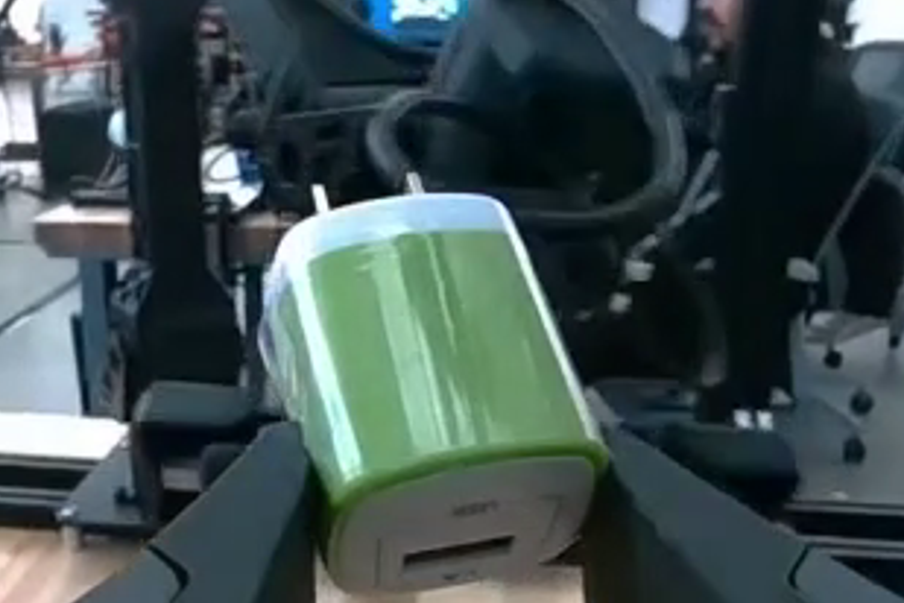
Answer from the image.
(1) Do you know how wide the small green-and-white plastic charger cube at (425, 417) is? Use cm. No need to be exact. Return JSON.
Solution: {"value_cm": 3}
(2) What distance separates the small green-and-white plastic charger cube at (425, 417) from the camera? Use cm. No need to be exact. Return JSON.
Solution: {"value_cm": 9}
